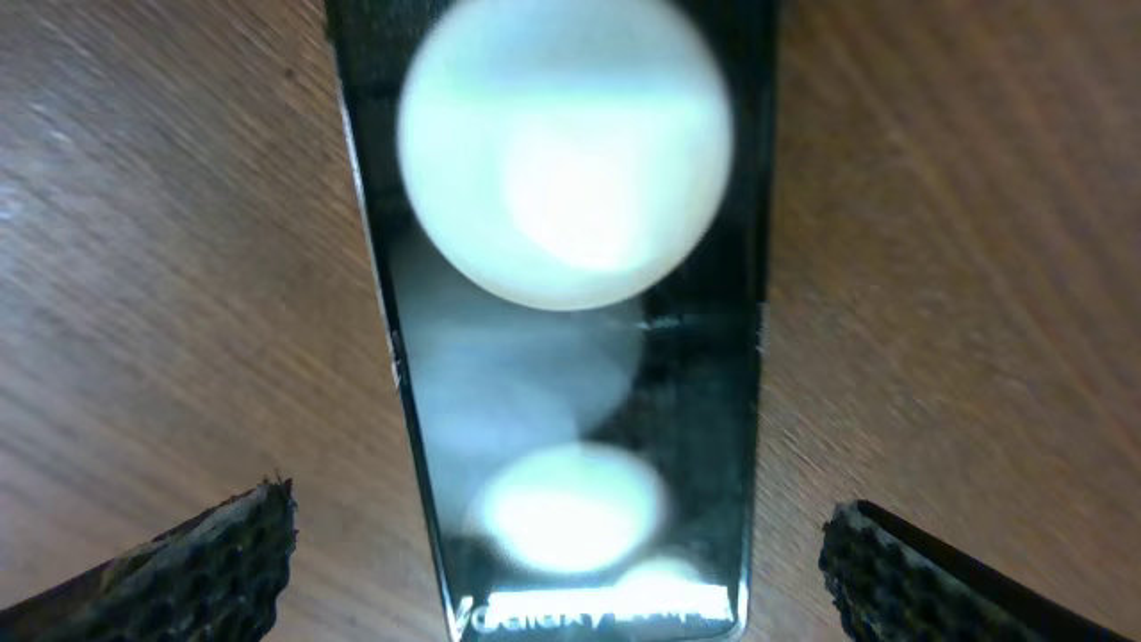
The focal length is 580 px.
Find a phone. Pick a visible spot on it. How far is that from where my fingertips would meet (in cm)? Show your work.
Where the fingertips would meet: at (565, 527), depth ~ 9.5 cm
Phone: at (580, 409), depth ~ 11.5 cm
Ahead = object depth - fingertip depth = 11.5 - 9.5 = 2.0 cm
Right of the fingertips ~ 0.3 cm
Down from the fingertips ~ -1.7 cm
Straight-line distance = sqrt(ahead**2 + right**2 + down**2) = sqrt(2.0**2 + 0.3**2 + (-1.7)**2) = 2.6 cm
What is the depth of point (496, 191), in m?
0.100
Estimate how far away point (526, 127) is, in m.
0.096
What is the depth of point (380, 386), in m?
0.122
